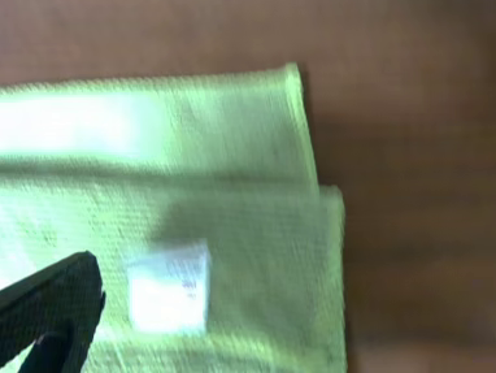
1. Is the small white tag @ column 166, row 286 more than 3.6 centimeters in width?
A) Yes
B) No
B
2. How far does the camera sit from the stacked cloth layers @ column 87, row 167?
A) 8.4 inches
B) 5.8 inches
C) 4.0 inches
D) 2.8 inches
B
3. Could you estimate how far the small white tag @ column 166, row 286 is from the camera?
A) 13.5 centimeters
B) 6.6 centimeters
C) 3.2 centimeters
A
